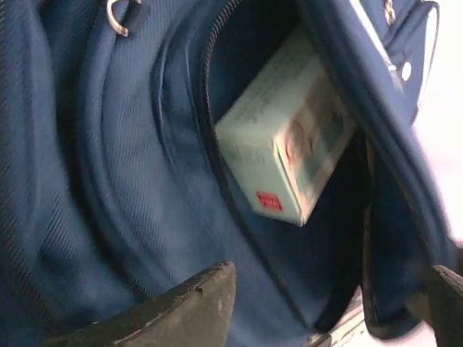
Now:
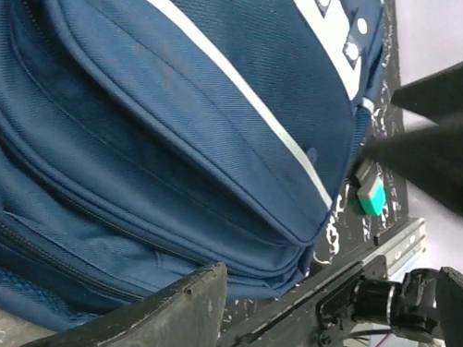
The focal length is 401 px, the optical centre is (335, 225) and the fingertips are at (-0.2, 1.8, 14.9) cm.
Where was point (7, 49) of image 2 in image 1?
[149, 77]
